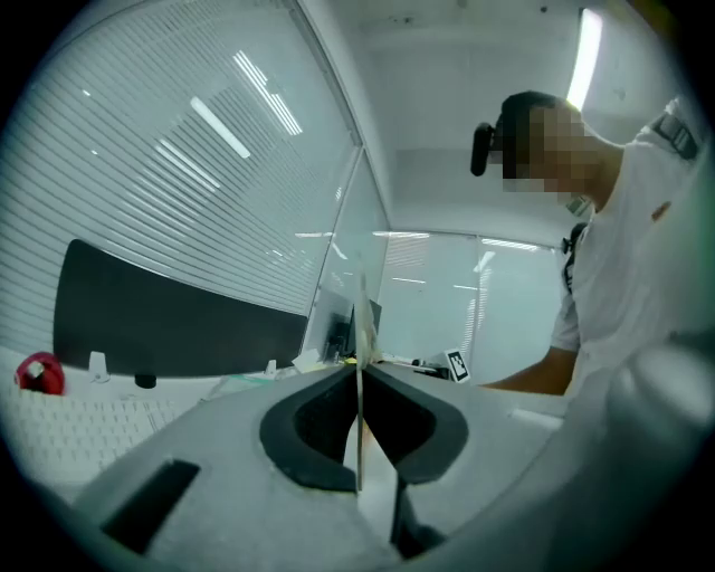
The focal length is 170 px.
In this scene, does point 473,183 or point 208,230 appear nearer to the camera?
point 208,230

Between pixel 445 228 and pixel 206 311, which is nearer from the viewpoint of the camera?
pixel 206 311

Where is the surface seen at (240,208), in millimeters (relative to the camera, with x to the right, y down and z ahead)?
(-354, -228, 427)

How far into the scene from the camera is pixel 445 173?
218.0 cm

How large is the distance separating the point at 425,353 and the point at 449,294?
72.4 centimetres

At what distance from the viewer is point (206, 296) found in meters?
0.346

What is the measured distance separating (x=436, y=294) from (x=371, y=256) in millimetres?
889

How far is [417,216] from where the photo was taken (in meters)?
2.133

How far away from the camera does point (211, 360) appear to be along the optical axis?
360 mm

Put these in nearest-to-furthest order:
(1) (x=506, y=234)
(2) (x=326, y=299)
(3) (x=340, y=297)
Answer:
(2) (x=326, y=299)
(3) (x=340, y=297)
(1) (x=506, y=234)

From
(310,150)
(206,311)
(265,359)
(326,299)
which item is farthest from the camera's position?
(326,299)

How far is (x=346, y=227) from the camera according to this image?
108.3 centimetres

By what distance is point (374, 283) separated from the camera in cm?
184.0

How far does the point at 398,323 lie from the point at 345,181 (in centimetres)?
152.8

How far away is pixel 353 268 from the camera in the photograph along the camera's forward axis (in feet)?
4.157

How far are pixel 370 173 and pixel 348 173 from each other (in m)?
0.466

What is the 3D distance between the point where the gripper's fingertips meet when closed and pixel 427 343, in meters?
1.886

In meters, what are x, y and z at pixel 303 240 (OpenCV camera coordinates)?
(-0.242, -0.191, 0.722)

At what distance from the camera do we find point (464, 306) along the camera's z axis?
1702 mm

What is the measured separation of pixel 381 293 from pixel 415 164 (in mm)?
2198

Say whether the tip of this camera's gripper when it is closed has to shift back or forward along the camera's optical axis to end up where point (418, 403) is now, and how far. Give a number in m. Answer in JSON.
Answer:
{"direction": "back", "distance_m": 0.052}

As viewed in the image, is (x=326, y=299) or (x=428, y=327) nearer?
(x=326, y=299)

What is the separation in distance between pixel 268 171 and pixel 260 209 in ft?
0.481

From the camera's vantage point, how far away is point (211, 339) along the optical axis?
361 mm

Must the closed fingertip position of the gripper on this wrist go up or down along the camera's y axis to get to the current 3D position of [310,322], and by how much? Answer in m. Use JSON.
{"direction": "down", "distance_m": 0.143}

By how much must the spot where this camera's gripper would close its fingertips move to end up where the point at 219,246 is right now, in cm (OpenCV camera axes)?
(-39.0, -15.6, 27.6)

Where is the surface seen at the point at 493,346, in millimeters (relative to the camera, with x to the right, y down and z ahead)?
(1489, 700, 1492)
